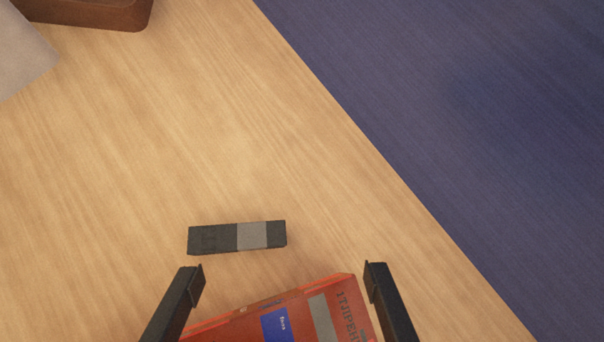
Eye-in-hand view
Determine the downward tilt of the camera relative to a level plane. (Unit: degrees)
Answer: Around 66°.
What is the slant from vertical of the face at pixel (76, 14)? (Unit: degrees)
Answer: Around 0°.
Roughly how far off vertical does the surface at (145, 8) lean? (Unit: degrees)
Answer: Around 0°.
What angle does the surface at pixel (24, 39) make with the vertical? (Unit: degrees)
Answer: Around 0°.
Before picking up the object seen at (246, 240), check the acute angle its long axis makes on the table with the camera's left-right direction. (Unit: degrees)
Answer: Around 6°.
